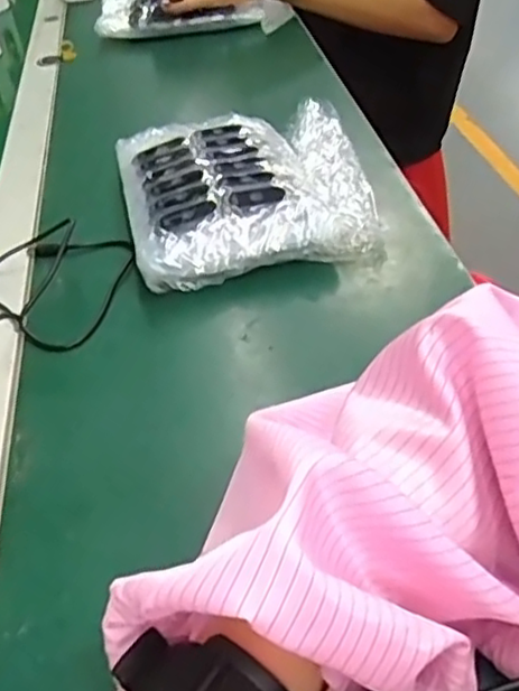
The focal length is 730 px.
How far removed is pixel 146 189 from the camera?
537 millimetres

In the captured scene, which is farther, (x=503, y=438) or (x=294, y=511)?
(x=503, y=438)

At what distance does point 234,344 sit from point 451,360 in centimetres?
18.6

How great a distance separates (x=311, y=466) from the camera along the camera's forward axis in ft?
0.818

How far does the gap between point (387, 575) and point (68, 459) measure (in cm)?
20.3

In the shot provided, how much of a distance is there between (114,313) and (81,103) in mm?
403

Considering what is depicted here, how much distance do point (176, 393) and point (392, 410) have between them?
0.558ft

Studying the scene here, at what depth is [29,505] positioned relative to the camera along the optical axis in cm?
38.7

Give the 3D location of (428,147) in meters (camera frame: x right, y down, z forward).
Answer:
(0.289, -0.338, 1.230)

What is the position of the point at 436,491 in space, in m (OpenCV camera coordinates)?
(0.069, 0.056, 0.295)

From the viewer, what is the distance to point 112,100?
798 millimetres

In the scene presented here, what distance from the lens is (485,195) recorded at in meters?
1.742

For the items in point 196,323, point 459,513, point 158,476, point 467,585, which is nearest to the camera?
point 467,585

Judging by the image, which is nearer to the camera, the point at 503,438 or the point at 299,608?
the point at 299,608

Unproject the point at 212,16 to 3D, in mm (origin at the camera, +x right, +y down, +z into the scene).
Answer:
(-56, -395, 844)

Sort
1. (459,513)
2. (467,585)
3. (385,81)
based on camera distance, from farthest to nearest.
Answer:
1. (385,81)
2. (459,513)
3. (467,585)

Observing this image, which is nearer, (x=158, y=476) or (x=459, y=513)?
(x=459, y=513)

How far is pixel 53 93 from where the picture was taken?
783mm

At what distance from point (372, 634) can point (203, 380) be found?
0.239 m

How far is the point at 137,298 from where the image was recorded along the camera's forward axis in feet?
1.623

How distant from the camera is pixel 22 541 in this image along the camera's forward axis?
1.225 feet

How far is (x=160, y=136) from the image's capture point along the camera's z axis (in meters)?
0.609

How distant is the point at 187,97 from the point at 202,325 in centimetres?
42.5
